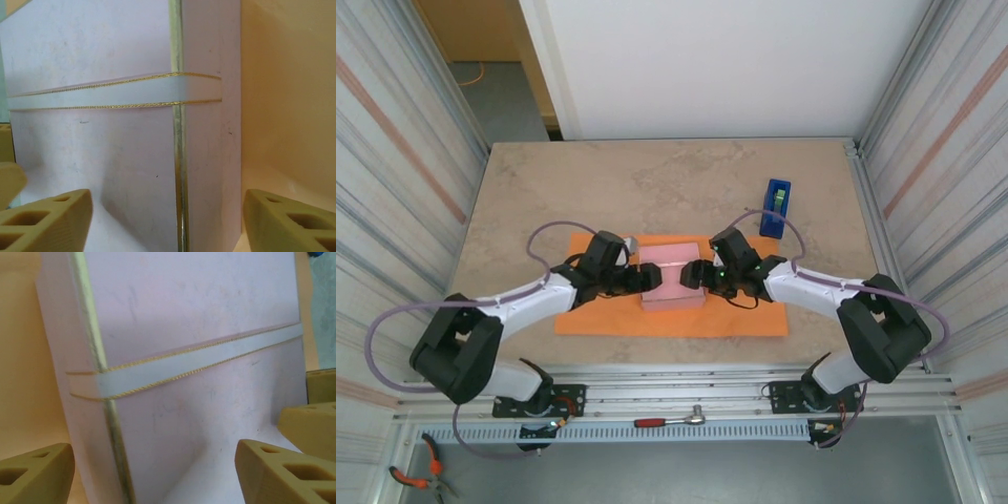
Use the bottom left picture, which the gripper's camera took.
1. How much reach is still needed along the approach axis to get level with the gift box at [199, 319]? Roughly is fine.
26 millimeters
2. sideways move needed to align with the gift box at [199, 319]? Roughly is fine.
right by 20 millimeters
